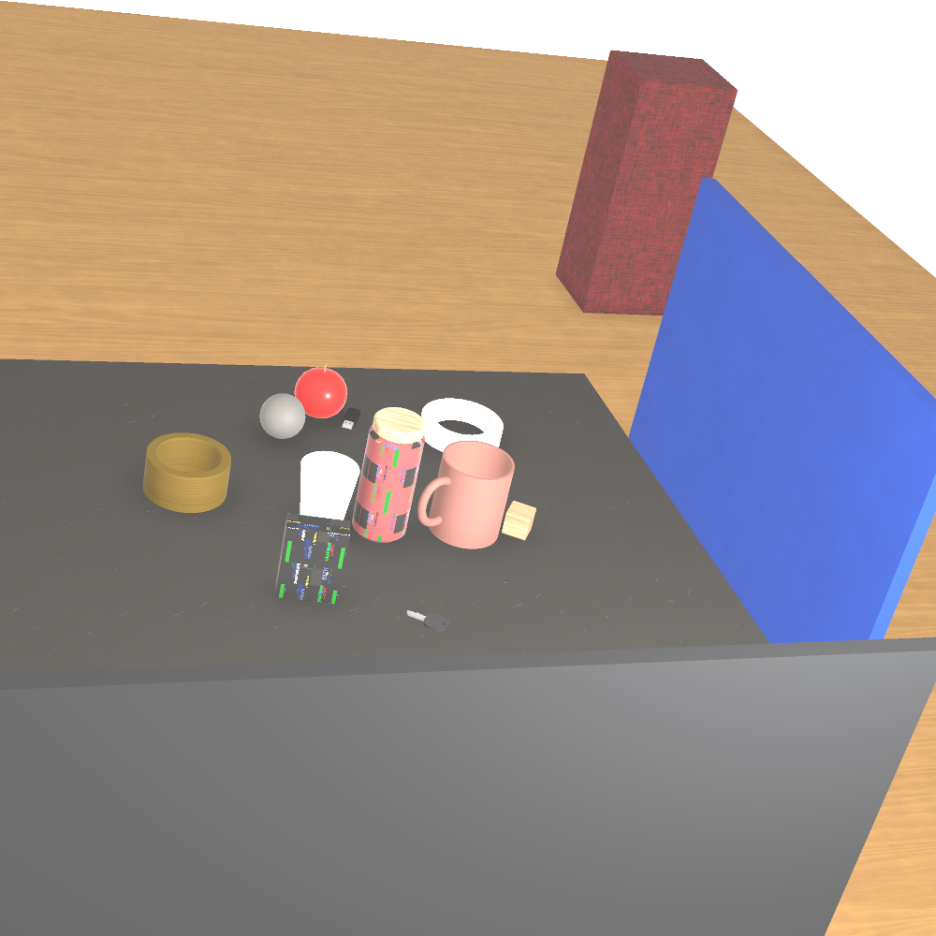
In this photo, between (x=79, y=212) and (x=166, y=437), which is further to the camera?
(x=79, y=212)

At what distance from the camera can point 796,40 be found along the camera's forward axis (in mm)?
6100

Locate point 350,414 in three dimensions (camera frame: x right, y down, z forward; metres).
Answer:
(-0.152, -0.070, 2.116)

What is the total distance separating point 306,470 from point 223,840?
0.547 meters

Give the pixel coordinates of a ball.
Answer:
[282,416]

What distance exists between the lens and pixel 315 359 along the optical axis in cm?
405.9

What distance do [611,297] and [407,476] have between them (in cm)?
283.0

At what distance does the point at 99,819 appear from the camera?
1.382 meters

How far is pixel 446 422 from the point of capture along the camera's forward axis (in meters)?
2.163

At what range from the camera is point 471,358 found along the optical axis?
13.865ft

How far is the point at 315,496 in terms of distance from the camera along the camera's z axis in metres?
1.848

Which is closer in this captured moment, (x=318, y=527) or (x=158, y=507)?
(x=318, y=527)

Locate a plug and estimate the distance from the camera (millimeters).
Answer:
[351,417], 2109 millimeters

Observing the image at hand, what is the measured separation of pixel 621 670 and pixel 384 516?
0.482 metres

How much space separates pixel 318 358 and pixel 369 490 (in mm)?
2242

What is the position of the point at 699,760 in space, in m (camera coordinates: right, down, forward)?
(0.222, 0.280, 1.565)

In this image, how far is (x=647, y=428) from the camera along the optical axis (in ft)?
7.897

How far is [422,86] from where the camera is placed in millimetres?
5992

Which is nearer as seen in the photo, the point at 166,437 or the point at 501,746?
the point at 501,746
